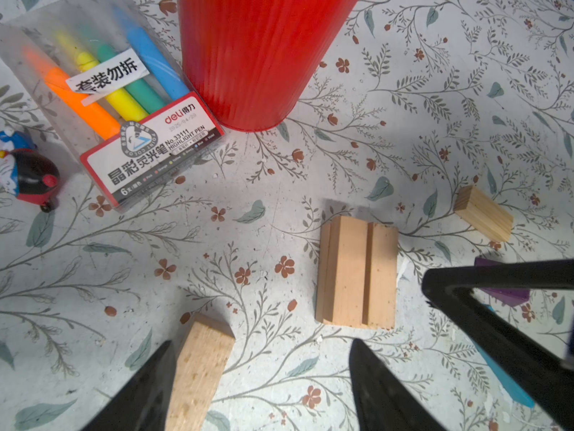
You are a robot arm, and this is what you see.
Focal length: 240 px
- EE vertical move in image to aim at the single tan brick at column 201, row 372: down
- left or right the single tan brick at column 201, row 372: left
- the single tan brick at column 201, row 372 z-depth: 14.8cm
